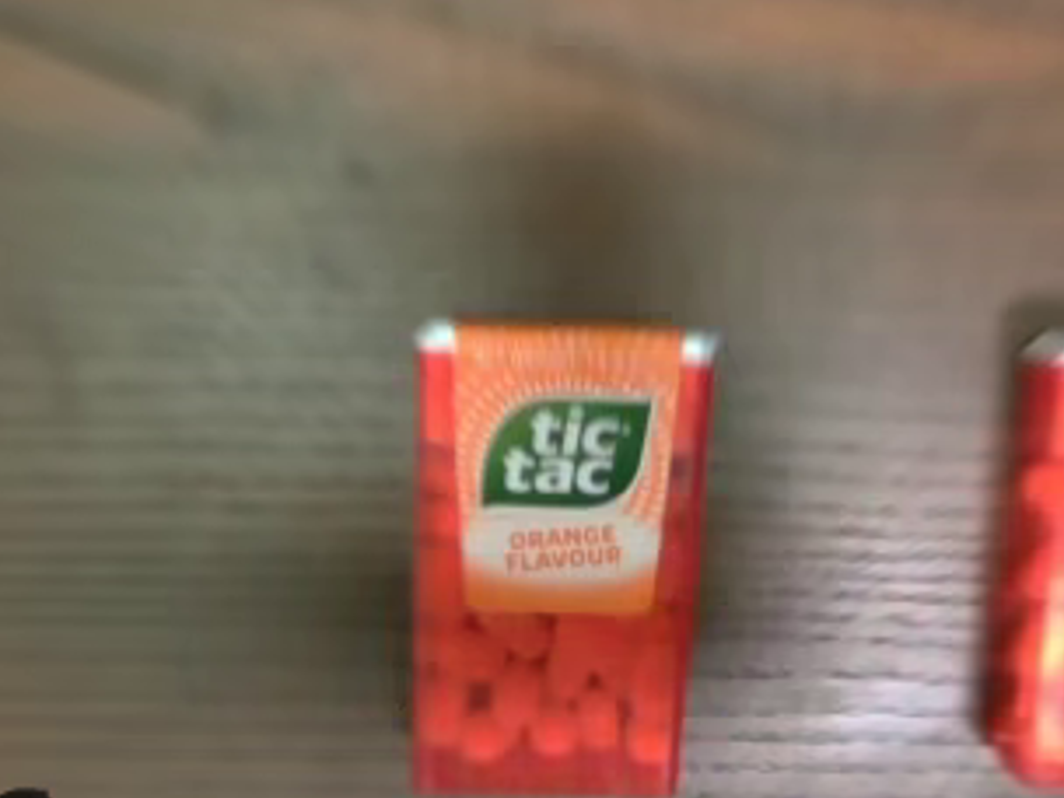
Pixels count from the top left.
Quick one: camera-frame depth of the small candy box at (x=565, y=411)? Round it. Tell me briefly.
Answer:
6 in.
